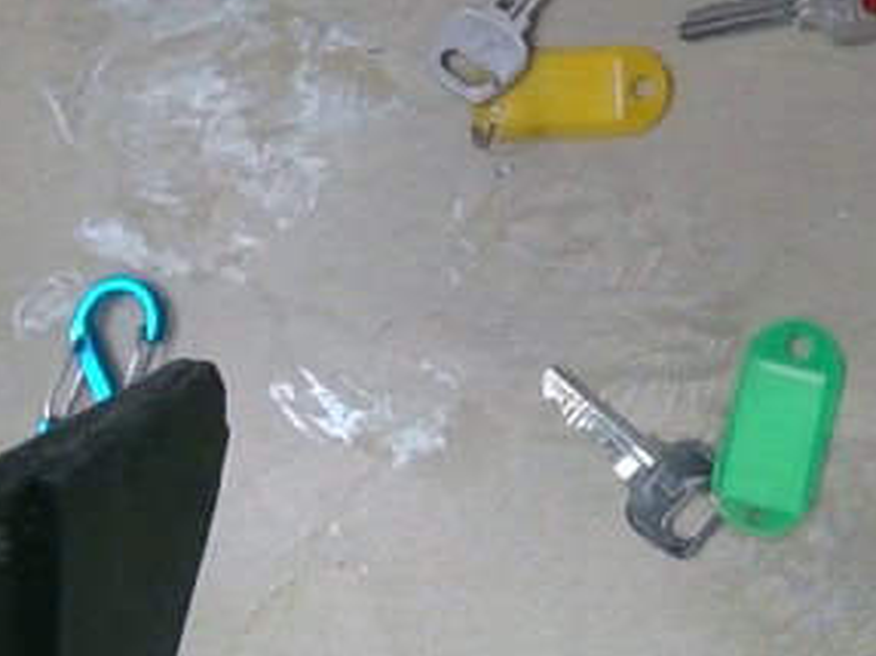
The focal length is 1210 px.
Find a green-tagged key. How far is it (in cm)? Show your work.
Location: (764, 473)
Endpoints: (751, 530), (807, 323)
Size in pixels = sqrt((807 - 751)^2 + (530 - 323)^2) = 214 px
Real size: about 4.8 cm
Distance = focal length * real size / size in pixels = 1210 * 4.8 / 214 = 27.1 cm
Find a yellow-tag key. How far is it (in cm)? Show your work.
Location: (574, 90)
Endpoints: (498, 99), (669, 86)
Size in pixels = sqrt((669 - 498)^2 + (99 - 86)^2) = 171 px
Real size: about 4.2 cm
Distance = focal length * real size / size in pixels = 1210 * 4.2 / 171 = 29.7 cm
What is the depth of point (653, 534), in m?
0.272
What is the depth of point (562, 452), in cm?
28.0
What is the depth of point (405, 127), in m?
0.300
